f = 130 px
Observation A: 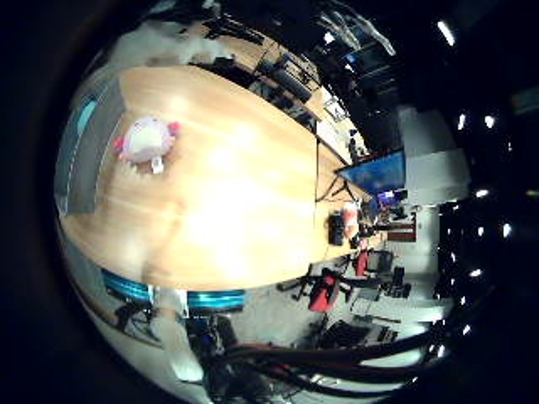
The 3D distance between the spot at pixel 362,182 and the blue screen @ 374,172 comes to 22 cm.
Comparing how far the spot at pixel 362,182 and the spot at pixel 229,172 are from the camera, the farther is the spot at pixel 362,182.
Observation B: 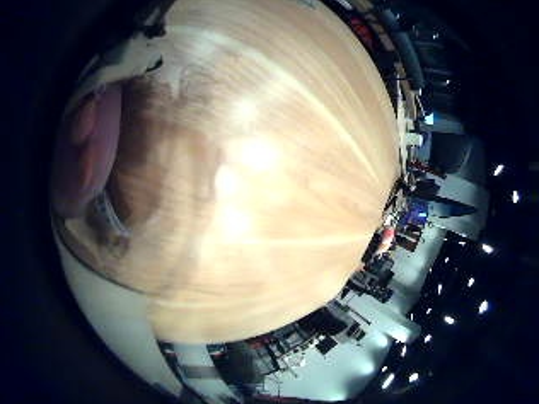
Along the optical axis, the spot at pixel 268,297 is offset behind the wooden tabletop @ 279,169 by 7 cm.
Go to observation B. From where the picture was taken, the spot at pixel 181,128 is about 7 cm away.
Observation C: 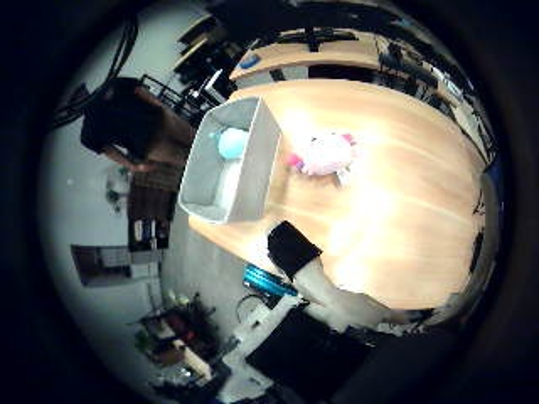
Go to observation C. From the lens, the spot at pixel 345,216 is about 30 cm away.
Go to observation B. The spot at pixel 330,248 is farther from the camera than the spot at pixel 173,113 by 16 cm.
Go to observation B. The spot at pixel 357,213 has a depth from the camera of 23 cm.
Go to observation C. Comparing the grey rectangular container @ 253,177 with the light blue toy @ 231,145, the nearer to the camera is the grey rectangular container.
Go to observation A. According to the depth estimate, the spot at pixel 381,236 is 191 cm from the camera.
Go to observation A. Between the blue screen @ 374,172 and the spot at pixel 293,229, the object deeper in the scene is the blue screen @ 374,172.
